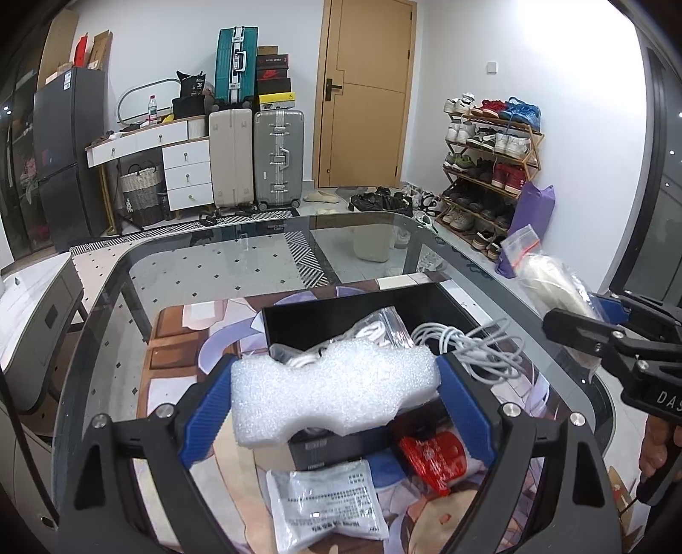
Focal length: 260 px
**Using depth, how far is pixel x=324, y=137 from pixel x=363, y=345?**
236.0 centimetres

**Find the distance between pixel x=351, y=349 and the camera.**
11.1 centimetres

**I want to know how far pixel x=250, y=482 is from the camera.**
14.7 centimetres

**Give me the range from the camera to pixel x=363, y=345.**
11.3 centimetres

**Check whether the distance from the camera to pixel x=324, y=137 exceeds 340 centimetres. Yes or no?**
no

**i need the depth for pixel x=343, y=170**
231.4 centimetres

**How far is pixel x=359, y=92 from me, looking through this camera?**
188.2 centimetres

